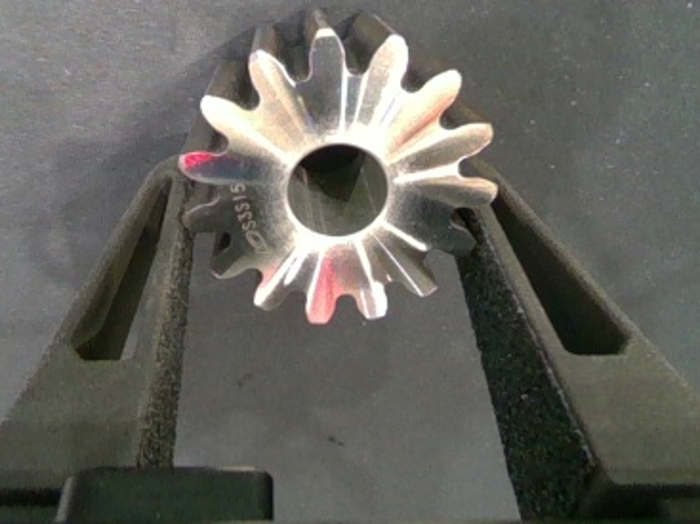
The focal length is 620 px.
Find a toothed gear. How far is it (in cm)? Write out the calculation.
Location: (344, 113)
Edges: (236, 101), (440, 249)
Span in the image = sqrt((440 - 236)**2 + (249 - 101)**2) = 252 px
Real span ~ 4.1 cm
Distance from the camera = focal length * real span / span in the image = 620 * 4.1 / 252 = 10.1 cm
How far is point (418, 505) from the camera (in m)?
0.187
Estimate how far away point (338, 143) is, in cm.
10.0
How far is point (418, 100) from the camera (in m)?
0.094
